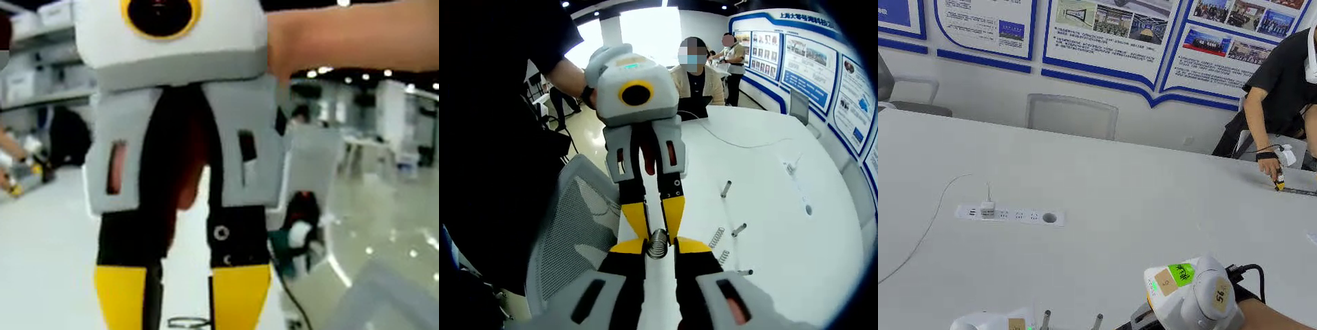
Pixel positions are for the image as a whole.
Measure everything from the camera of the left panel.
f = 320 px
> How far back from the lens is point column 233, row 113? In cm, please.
13 cm
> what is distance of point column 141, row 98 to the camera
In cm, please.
14 cm
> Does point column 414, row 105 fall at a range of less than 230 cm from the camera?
no
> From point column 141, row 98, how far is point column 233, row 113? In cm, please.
4 cm
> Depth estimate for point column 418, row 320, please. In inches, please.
9 in
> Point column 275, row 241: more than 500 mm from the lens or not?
yes
